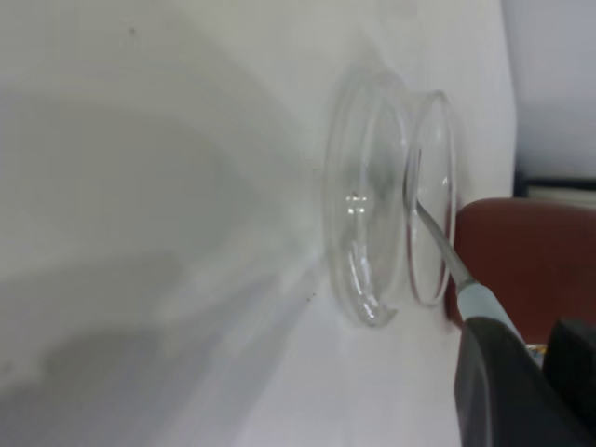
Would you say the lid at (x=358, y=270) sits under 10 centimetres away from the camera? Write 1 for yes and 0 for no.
0

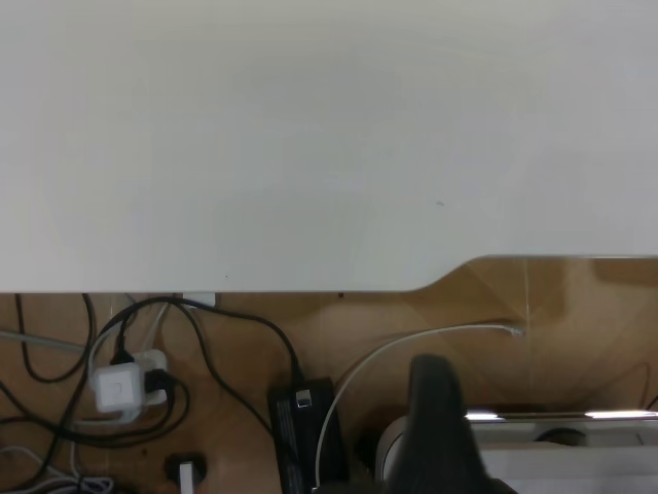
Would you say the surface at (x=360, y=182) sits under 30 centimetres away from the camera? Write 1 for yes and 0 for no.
0

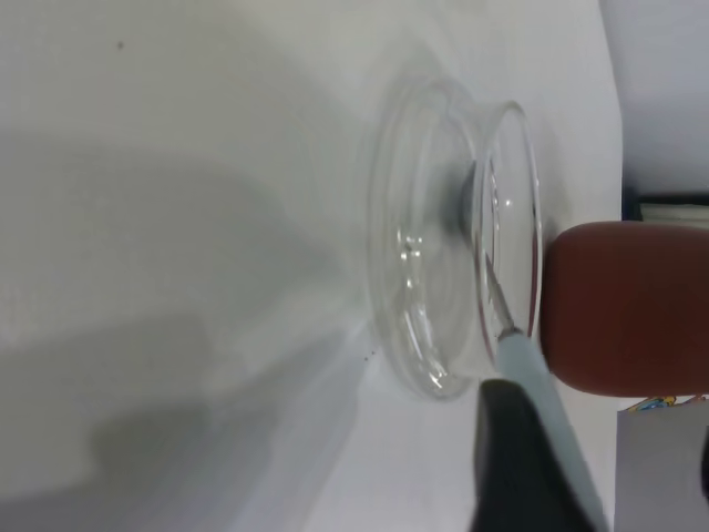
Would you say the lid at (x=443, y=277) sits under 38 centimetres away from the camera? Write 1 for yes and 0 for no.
1

